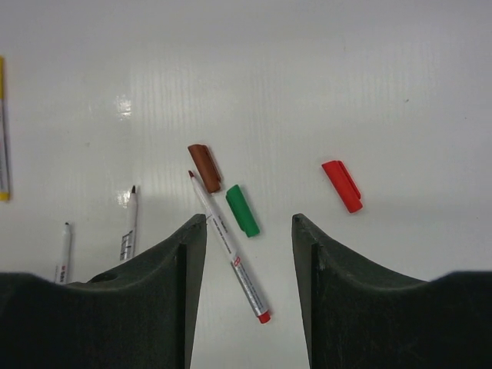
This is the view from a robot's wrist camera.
To get the red cap near (335, 169) centred in the shot as soon as possible, should the camera turn right or left?
right
Which half of a non-mirrored copy of this photo contains the red cap near (335, 169), left or right?
right
